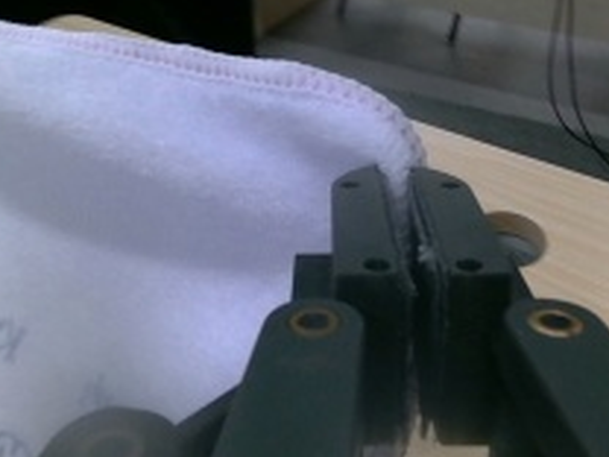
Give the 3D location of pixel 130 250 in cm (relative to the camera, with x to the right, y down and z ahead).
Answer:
(-4.0, 0.5, 15.0)

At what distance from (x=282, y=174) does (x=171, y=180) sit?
0.027 meters

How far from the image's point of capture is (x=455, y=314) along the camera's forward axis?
0.258 ft

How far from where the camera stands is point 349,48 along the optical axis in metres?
1.927

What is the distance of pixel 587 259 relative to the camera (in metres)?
0.367

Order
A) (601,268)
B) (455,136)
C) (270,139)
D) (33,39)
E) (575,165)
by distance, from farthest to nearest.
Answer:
(575,165) → (455,136) → (601,268) → (33,39) → (270,139)

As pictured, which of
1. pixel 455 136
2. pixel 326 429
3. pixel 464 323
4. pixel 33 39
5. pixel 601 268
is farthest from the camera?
pixel 455 136

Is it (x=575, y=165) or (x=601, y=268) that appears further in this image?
(x=575, y=165)

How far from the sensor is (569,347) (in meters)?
0.066

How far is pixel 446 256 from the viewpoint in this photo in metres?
0.082

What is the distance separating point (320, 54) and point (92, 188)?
184.2 centimetres

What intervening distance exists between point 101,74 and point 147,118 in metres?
0.022

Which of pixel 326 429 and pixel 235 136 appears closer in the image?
pixel 326 429

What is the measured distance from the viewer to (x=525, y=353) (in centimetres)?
6.6

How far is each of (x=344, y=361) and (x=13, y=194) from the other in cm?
12.9

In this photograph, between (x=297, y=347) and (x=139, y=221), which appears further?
(x=139, y=221)

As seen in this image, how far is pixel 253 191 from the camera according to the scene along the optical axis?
132 millimetres

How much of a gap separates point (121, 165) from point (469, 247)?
0.092 meters

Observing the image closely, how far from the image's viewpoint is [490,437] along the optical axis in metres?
0.082

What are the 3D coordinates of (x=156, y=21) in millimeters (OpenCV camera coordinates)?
(-288, -405, 1233)

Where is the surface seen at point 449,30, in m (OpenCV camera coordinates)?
(0.458, -0.624, 1.945)

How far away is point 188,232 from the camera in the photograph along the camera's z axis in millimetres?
143

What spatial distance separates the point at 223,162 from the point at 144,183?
0.021 metres
